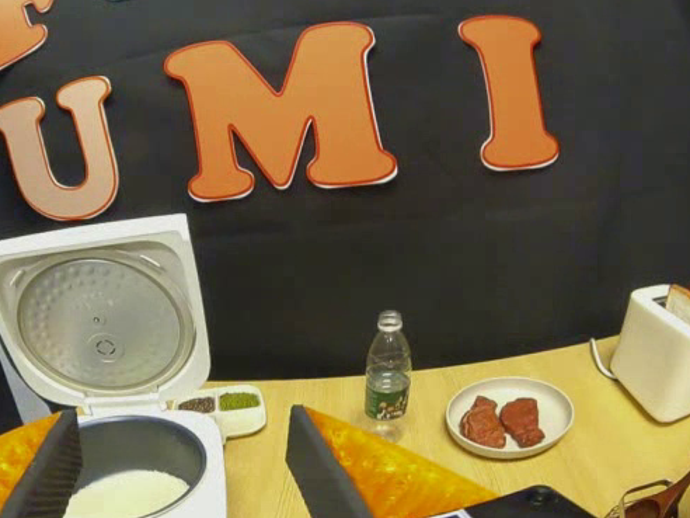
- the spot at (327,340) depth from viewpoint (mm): 837
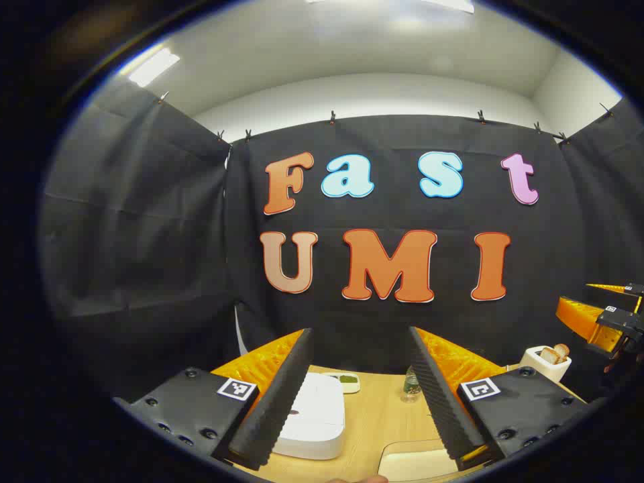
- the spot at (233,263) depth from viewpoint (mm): 1180
